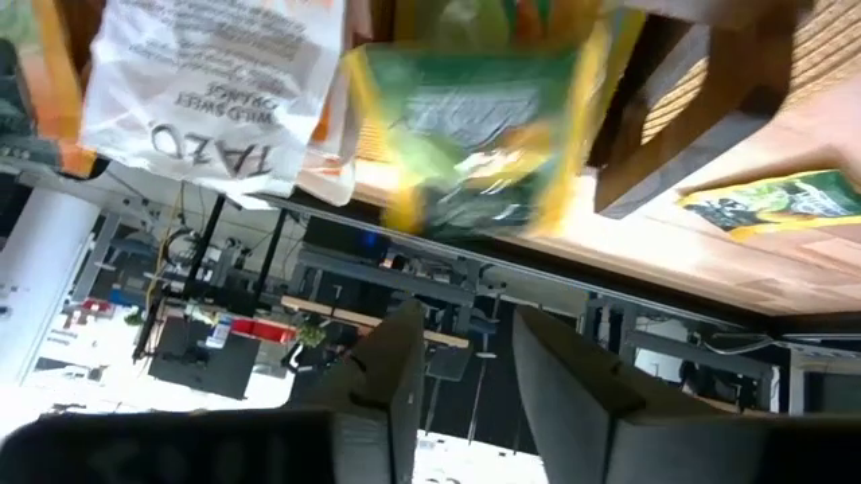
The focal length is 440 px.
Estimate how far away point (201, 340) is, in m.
2.811
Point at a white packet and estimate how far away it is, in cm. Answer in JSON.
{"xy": [215, 88], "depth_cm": 10.5}
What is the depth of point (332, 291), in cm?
277.1
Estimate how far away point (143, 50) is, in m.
0.107
